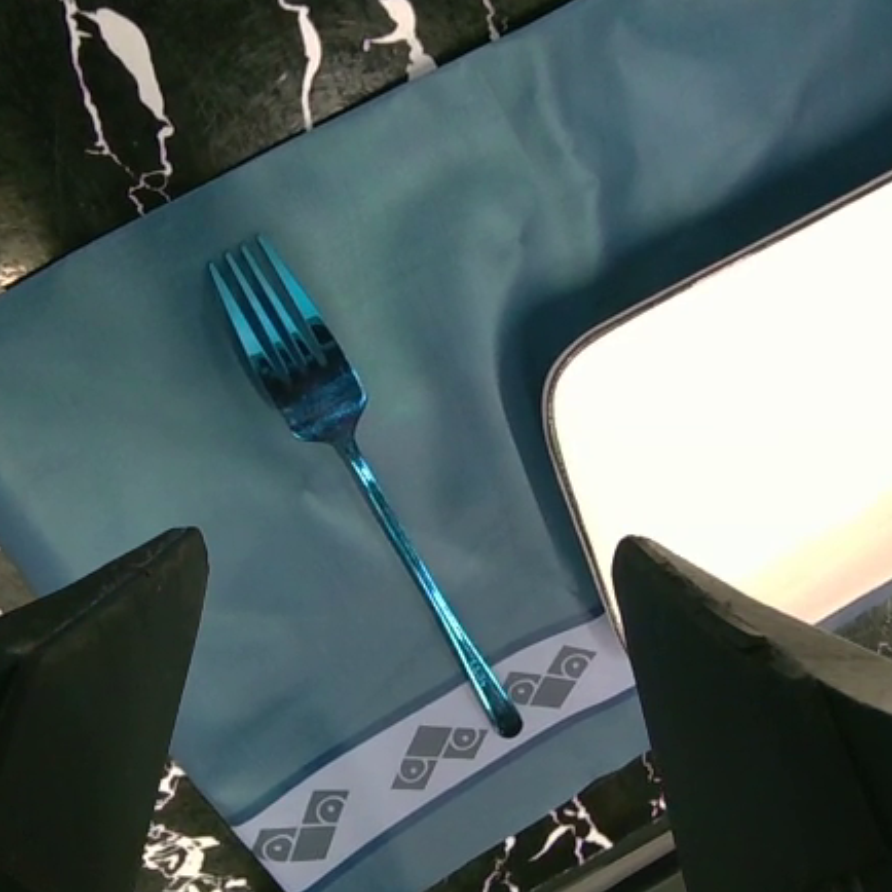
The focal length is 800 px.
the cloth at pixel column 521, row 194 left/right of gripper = right
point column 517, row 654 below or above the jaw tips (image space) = below
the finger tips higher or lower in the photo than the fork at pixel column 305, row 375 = lower
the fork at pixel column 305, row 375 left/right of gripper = left
